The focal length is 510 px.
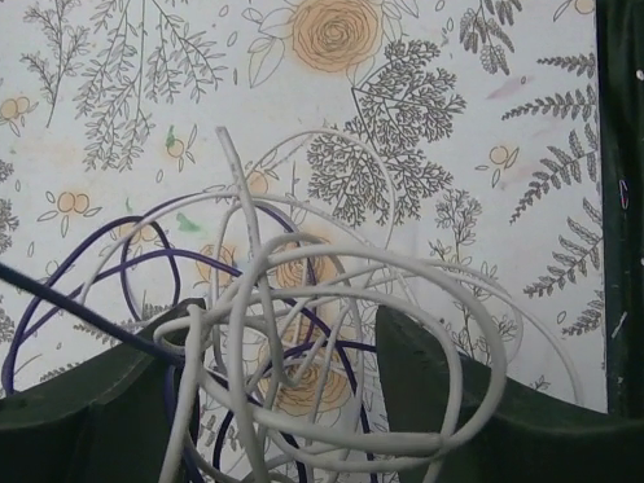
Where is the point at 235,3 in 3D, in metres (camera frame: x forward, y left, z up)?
(0.238, 0.041, 0.112)

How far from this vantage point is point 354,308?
206mm

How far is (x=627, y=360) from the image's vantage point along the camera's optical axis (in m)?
0.193

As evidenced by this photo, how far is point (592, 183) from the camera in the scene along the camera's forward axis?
0.204 m

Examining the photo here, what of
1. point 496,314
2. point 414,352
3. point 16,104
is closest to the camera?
point 414,352

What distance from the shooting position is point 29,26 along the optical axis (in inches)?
9.91

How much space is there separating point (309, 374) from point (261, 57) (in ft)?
0.466

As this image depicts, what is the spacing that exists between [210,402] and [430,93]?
15.9 cm

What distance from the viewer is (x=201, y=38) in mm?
237

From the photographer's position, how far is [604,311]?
0.641ft

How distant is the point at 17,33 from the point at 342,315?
21.9 centimetres

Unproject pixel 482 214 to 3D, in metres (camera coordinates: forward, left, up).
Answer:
(0.207, -0.064, 0.011)

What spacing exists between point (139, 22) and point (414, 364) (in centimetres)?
22.1

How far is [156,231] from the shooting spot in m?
0.224

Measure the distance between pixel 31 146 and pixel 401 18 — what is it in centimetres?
18.4

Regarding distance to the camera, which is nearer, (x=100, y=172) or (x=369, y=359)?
(x=369, y=359)

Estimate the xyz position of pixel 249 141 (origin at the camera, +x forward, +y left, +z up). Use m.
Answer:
(0.225, 0.032, 0.044)

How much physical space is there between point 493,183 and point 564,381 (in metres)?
0.081

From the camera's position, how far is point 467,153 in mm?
212

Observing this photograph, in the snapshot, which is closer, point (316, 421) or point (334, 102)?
point (316, 421)

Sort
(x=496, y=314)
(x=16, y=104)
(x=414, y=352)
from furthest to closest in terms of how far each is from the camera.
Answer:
(x=16, y=104), (x=496, y=314), (x=414, y=352)

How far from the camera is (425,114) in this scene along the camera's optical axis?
21.7 cm

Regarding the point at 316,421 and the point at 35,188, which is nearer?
the point at 316,421
